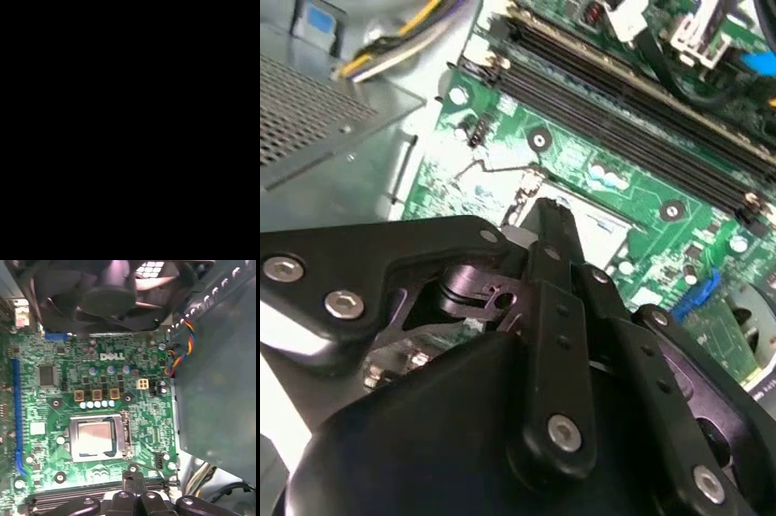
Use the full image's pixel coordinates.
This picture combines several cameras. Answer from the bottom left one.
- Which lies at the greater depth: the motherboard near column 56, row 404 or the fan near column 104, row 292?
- The motherboard
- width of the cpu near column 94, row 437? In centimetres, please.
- Roughly 5.5 centimetres
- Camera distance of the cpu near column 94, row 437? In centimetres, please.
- Roughly 21.4 centimetres
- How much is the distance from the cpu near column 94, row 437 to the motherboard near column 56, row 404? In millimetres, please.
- Roughly 52 millimetres
